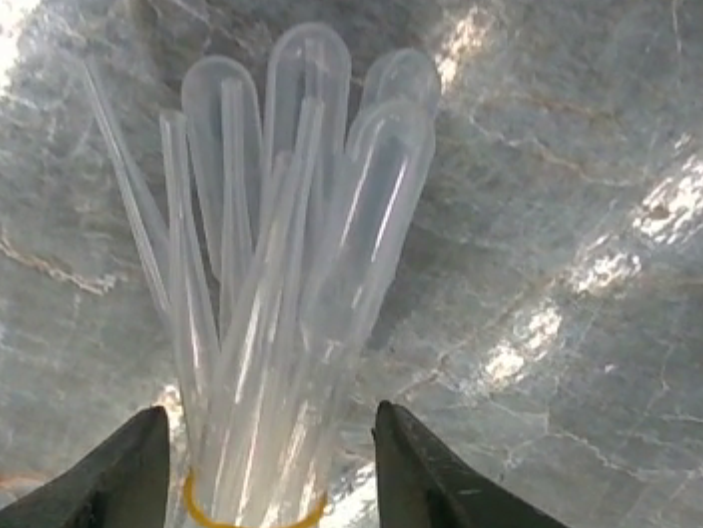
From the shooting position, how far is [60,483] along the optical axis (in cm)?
10.0

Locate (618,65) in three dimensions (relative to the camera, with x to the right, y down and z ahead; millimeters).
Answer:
(42, -32, 132)

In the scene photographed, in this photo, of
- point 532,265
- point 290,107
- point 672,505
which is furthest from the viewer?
point 672,505

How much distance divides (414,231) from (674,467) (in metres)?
0.093

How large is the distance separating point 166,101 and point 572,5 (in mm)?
65

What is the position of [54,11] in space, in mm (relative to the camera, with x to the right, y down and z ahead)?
(-46, -39, 120)

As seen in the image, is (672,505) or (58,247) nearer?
(58,247)

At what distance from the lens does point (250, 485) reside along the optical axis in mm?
141

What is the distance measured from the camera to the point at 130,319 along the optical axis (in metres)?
0.152

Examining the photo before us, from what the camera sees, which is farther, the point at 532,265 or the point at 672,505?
the point at 672,505

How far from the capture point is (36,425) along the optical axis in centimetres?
16.6

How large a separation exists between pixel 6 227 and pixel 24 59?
3.2 cm

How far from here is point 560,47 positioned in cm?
13.0

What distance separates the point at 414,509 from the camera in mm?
105

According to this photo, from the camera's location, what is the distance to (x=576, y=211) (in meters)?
0.147

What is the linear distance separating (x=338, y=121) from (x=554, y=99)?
3.6cm

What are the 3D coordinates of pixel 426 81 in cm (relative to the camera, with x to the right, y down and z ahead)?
(1.2, -2.9, 13.0)

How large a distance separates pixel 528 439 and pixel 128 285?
0.311 ft

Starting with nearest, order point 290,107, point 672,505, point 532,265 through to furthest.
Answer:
point 290,107
point 532,265
point 672,505

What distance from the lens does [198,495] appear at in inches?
5.58

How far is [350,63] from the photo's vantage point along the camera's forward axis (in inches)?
5.04

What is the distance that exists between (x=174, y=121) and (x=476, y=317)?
0.070 metres

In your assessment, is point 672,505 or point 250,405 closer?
point 250,405
